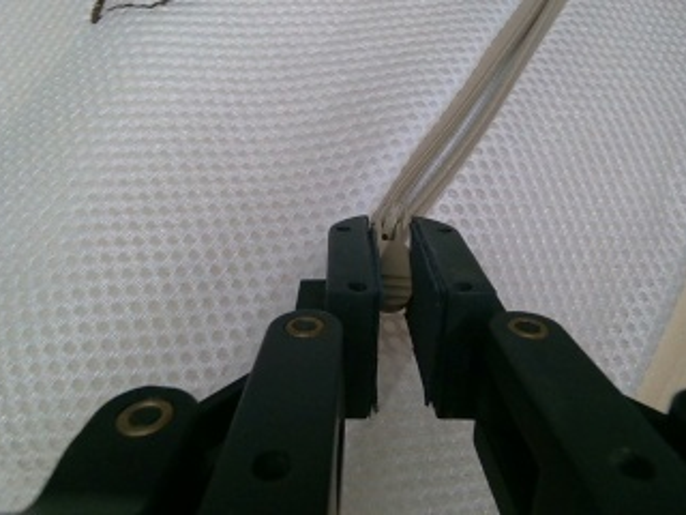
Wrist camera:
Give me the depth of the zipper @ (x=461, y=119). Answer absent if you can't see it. Around 5.6 inches.
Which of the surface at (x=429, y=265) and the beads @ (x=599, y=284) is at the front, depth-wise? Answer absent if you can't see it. absent
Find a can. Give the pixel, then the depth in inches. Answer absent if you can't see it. absent
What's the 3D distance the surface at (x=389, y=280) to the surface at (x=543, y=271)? About 2.4 inches.
